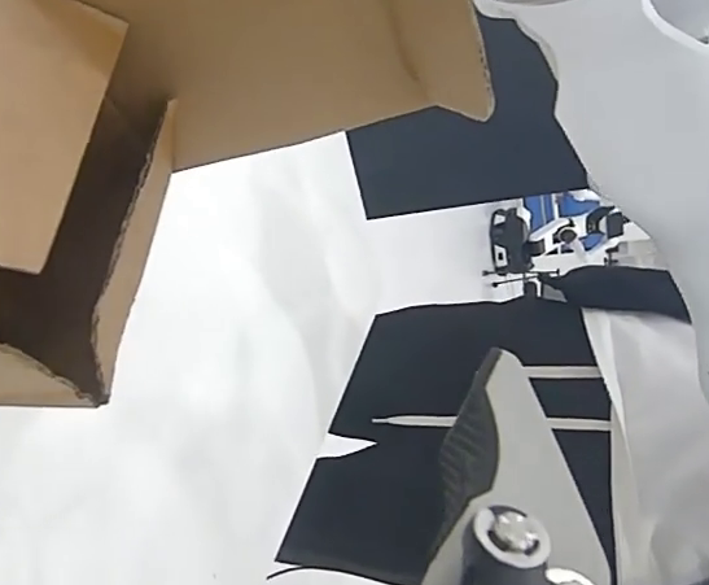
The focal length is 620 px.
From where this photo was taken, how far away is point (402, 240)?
approximately 3.804 metres
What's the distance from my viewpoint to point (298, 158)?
approximately 0.503 metres
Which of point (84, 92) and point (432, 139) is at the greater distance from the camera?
point (432, 139)
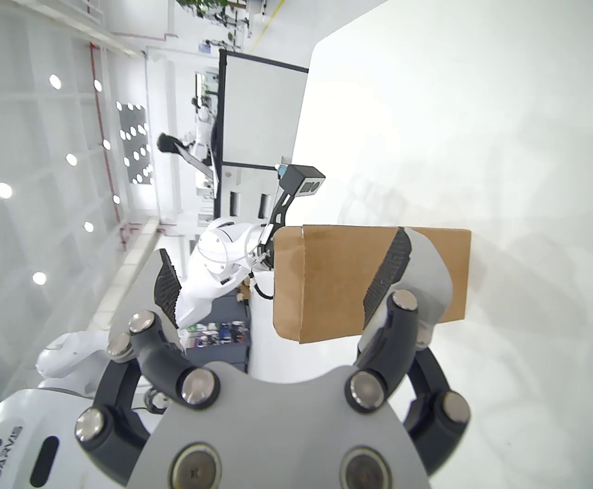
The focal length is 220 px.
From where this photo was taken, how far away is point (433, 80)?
approximately 0.225 metres
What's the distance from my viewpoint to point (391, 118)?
approximately 0.287 metres
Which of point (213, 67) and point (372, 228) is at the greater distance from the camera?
point (213, 67)
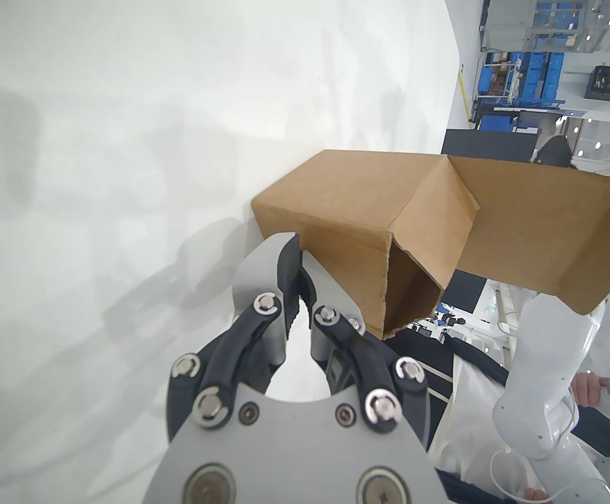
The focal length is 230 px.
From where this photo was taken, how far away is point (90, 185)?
approximately 0.074 metres
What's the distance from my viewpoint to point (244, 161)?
approximately 0.119 metres
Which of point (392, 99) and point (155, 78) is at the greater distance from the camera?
point (392, 99)
